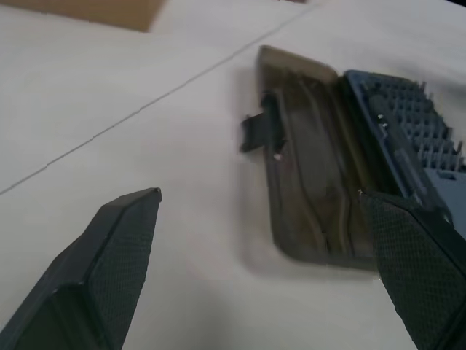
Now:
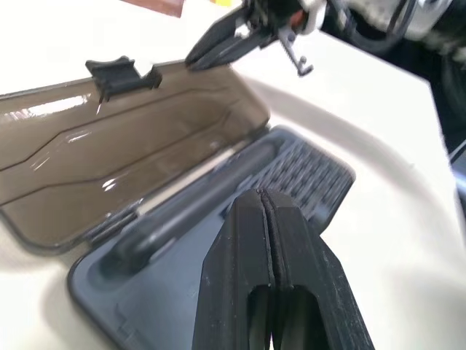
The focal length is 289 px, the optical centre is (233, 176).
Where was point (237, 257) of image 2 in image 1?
on the gripper
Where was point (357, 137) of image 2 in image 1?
out of view
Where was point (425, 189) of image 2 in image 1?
out of view
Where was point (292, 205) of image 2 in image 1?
on the gripper
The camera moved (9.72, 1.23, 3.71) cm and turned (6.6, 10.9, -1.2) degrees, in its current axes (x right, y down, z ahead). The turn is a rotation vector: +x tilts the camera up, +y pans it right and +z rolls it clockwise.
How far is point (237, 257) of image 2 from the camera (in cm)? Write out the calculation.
In image 1: it moves with the camera, so can't triangulate
Estimated depth: about 6.2 cm
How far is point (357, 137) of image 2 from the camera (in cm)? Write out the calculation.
In image 1: out of view, so can't triangulate
Estimated depth: about 36.6 cm
